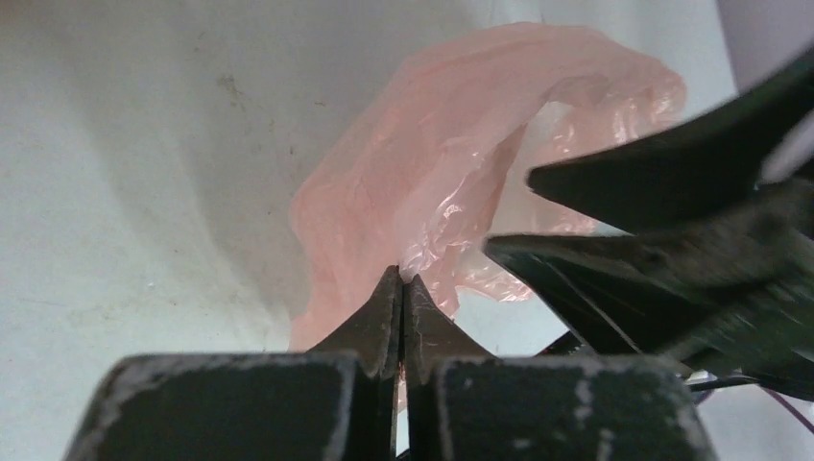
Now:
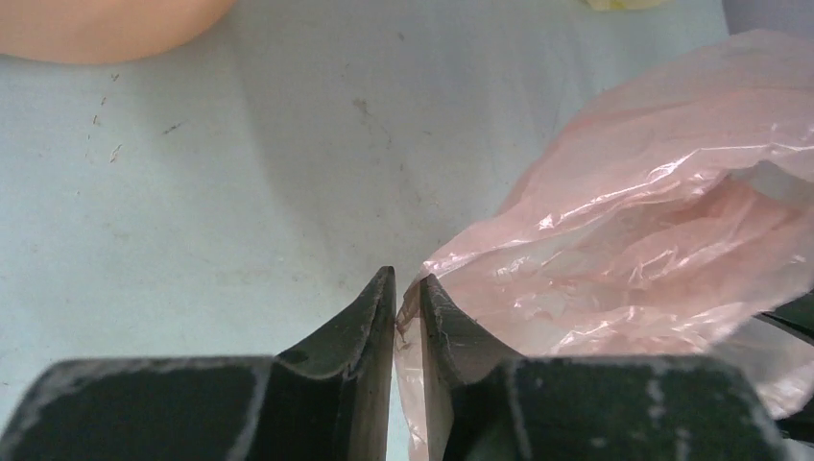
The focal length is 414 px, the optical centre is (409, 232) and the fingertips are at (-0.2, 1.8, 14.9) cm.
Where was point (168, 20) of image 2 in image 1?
out of view
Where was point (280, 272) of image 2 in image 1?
[153, 298]
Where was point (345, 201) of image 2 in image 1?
[223, 202]
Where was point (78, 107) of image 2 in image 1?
out of view
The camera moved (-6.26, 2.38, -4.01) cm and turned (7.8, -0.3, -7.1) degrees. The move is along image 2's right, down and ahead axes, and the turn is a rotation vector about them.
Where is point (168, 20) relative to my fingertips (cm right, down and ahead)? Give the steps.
Same point in image 1: out of view, so can't triangulate
Estimated depth ≈ 20.5 cm
Right of the camera ≈ -12.1 cm
Down from the camera ≈ -10.6 cm
From the fingertips = (right, down, depth) - fingertips = (-12.1, -10.6, 20.5) - (-0.2, 1.8, 14.9) = (-11.9, -12.4, 5.6) cm
Would closing now pinch that exact spot? no
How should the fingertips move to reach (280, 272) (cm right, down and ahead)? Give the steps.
Same point in image 1: (153, 298)
Lens distortion: small
Without the rotation = (153, 298) rotated by (-7.8, 0.3, 7.1) degrees = (139, 324)
Shift in x = 139 - 280 = -141 px
Pixels from centre = 139 - 409 = -270 px
Depth = (focal length · move right - pixels from centre · move ahead) / shift = (414 · (-6.26) - (-270) · (-4.01)) / (-141) = (-2591.64 - 1082.7) / (-141) = -3674.34 / (-141) = 26.1 cm
Right of the camera = (x - centre x) · depth / focal length = (280 - 409) · 26.1 / 414 = -8.1 cm
Down from the camera = (y - centre y) · depth / focal length = (272 - 232) · 26.1 / 414 = 2.5 cm
From the fingertips = (right, down, depth) - fingertips = (-8.1, 2.5, 26.1) - (-0.2, 1.8, 14.9) = (-7.9, 0.7, 11.2) cm
Would closing now pinch that exact spot? no
